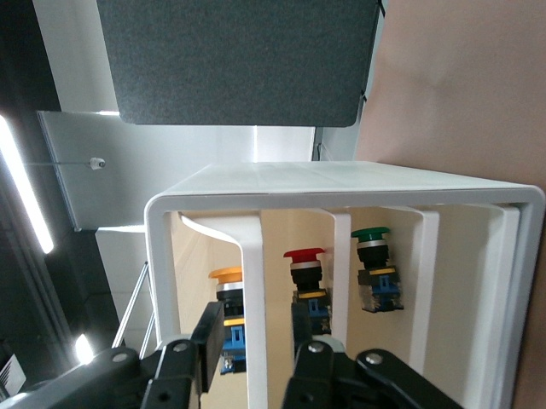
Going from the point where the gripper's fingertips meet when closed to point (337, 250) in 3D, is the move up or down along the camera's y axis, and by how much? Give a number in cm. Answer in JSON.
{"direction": "up", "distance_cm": 3.1}

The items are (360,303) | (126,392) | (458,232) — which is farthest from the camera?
(360,303)

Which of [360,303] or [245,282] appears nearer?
[245,282]

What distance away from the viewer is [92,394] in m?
0.094

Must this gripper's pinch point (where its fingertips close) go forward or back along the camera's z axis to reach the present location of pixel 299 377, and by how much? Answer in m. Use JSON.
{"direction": "back", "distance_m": 0.069}

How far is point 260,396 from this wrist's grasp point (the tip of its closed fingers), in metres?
0.104

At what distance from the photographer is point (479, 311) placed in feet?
0.955

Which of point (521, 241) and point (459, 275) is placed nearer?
point (521, 241)

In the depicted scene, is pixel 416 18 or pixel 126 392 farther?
pixel 416 18

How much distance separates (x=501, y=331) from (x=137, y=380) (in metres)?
0.289

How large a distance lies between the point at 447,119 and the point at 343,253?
0.239 m

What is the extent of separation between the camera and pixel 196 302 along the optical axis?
1.040ft

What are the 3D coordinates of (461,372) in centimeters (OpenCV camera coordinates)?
(17.7, 15.7, 31.1)

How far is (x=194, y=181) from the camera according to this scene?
298 mm

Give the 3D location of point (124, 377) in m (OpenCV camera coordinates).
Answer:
(-0.048, 0.054, 0.104)

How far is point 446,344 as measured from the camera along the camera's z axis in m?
0.331

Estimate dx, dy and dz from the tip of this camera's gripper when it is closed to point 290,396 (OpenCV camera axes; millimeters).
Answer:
(14, -13, -79)

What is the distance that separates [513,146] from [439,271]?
12.8 cm

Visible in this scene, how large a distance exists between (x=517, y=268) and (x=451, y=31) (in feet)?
0.886

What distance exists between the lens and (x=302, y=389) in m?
0.088

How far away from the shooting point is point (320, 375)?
0.098 m

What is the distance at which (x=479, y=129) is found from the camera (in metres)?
0.325

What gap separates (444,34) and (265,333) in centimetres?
38.6

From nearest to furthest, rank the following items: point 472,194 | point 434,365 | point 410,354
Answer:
point 472,194 < point 410,354 < point 434,365

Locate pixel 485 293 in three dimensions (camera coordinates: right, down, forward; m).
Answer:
(0.181, 0.074, 0.282)

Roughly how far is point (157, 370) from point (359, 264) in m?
0.249

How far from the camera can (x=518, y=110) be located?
0.278 m
